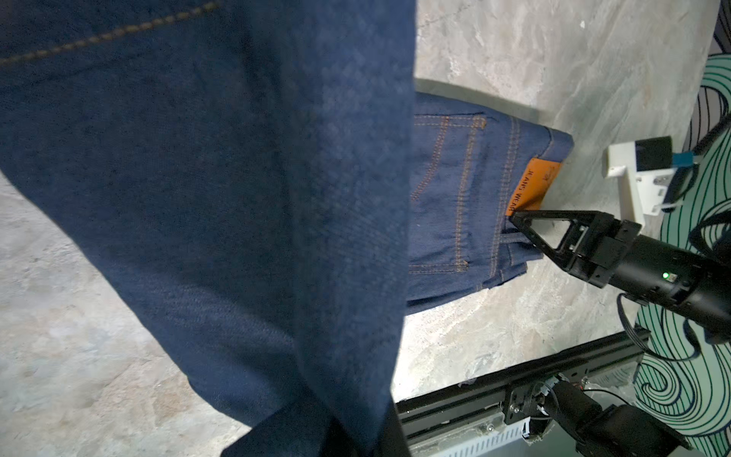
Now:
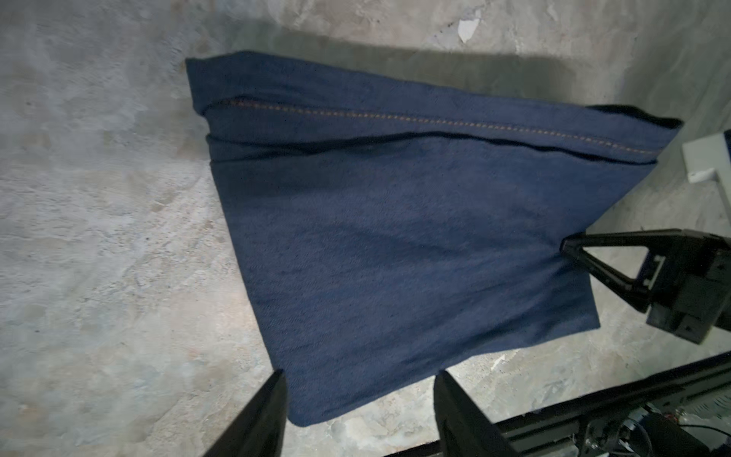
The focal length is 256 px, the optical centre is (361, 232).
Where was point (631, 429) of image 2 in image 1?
[545, 394]
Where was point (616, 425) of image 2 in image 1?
[534, 392]
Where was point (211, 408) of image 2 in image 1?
[164, 373]
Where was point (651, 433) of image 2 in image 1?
[559, 395]
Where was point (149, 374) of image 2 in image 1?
[100, 338]
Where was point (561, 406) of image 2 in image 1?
[489, 376]
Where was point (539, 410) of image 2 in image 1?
[472, 380]
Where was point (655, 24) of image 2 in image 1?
[559, 59]
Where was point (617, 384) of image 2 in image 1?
[536, 357]
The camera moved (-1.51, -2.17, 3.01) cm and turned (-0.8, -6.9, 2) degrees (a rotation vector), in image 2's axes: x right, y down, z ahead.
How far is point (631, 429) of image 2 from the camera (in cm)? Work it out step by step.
Same point in image 1: (545, 394)
Lens distortion: small, but non-square pixels can throw off triangulation
Estimated depth ~ 36.2 cm
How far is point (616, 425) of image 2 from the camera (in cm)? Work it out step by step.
Same point in image 1: (534, 392)
Lens distortion: small, but non-square pixels can throw off triangulation
Estimated depth ~ 36.1 cm
